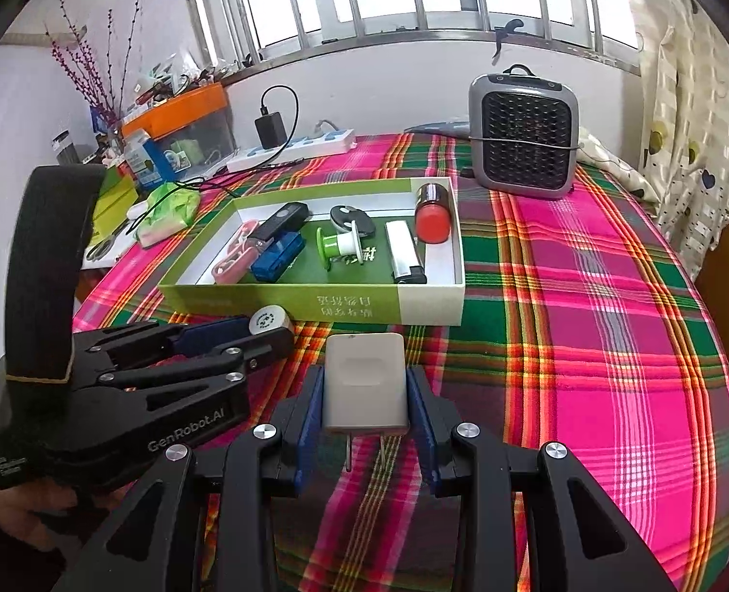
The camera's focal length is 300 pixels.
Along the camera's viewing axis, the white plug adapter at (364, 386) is 4 inches out.
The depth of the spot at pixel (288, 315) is 7 inches.
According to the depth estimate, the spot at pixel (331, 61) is 21 inches from the camera.
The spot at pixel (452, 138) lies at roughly 18 inches from the camera.
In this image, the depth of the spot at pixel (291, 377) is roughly 7 inches.
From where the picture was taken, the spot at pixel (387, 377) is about 4 inches away.
